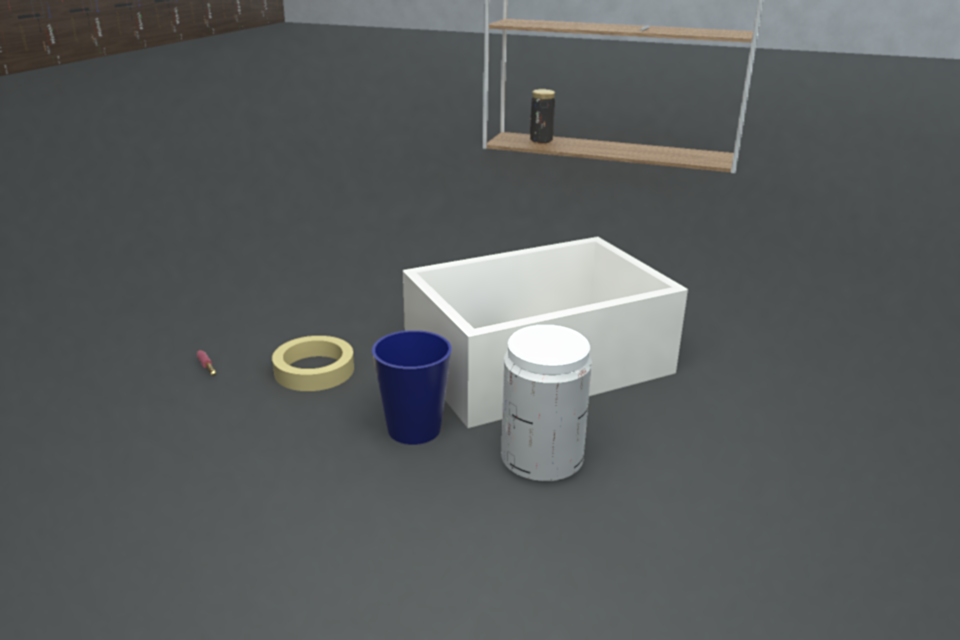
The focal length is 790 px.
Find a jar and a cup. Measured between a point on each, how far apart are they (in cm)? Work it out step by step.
Jar: at (545, 402), depth ≈ 77.6 cm
Cup: at (412, 386), depth ≈ 83.6 cm
Gap across the image ≈ 13.6 cm
Depth gap = 83.6 - 77.6 = 6.0 cm
Straight-line distance = √(gap across the image² + depth gap²) = √(13.6² + 6.0²) = 14.9 cm
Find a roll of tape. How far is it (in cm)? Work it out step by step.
Location: (313, 376)
Edges: (273, 363), (353, 363)
Size in the image = 353 - 273 = 80 px
Real size ≈ 10.0 cm
Distance = focal length × real size / size in the image = 790 × 10.0 / 80 = 98.8 cm
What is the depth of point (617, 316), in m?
0.944
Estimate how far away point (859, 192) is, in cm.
174.9
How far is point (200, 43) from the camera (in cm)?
371.5
